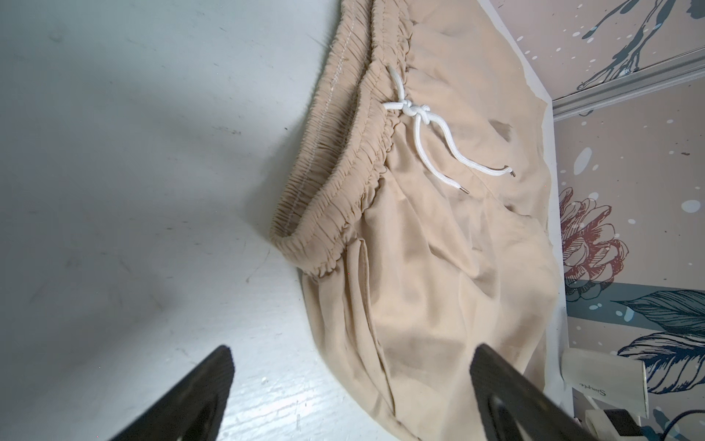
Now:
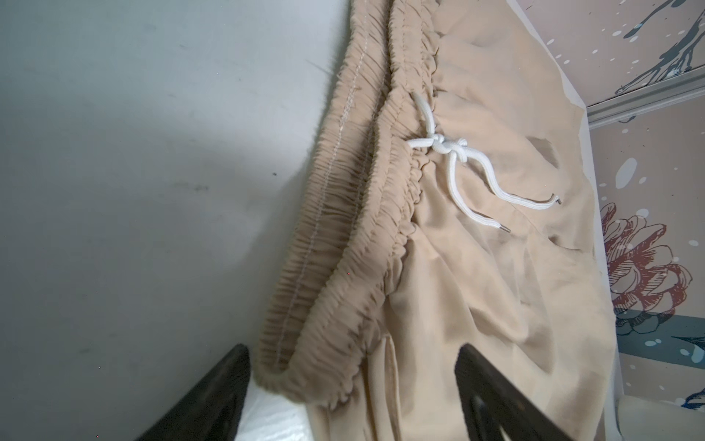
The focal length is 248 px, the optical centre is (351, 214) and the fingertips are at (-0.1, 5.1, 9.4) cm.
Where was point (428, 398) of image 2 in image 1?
[390, 296]
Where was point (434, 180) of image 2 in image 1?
[404, 138]
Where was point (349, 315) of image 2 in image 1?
[335, 215]
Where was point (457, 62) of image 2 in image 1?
[427, 46]
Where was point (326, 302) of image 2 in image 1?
[320, 200]
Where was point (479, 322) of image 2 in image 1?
[435, 255]
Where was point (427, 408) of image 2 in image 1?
[390, 304]
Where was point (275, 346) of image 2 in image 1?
[283, 227]
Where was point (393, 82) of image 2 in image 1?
[373, 56]
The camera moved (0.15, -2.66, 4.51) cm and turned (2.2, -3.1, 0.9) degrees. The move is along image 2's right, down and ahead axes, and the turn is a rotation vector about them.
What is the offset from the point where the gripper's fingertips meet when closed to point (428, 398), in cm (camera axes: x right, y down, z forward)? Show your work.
Match in image 1: (390, 296)
Lens distortion: small
Corrected for the turn = (390, 296) rotated by (-2.2, 3.1, -0.9) degrees = (406, 307)
Shift in y = 307 − 398 = -91 px
Pixels from centre = 307 − 214 = 93 px
Depth = (focal length × move down − pixels from centre × move ahead) ÷ shift = (248 × (-2.66) − 93 × 4.51) ÷ (-91) = (-659.68 − 419.43) ÷ (-91) = -1079.11 ÷ (-91) = 11.9 cm
Right of the camera ≈ 3.7 cm
Down from the camera ≈ 8.2 cm
From the fingertips = (right, down, depth) − fingertips = (3.7, 8.2, 11.9) − (-0.1, 5.1, 9.4) = (3.8, 3.1, 2.5) cm
Between the fingers? no
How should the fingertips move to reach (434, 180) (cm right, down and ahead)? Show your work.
Match in image 1: (404, 138)
Lens distortion: small, but non-square pixels can throw off triangulation
Depth ≈ 14.5 cm
Right of the camera = (x − centre x) × depth ÷ focal length = (434 − 351) × 14.5 ÷ 248 = 4.9 cm
Down from the camera = (y − centre y) × depth ÷ focal length = (180 − 214) × 14.5 ÷ 248 = -2.0 cm
From the fingertips = (right, down, depth) − fingertips = (4.9, -2.0, 14.5) − (-0.1, 5.1, 9.4) = (5.0, -7.1, 5.1) cm
Between the fingers? no
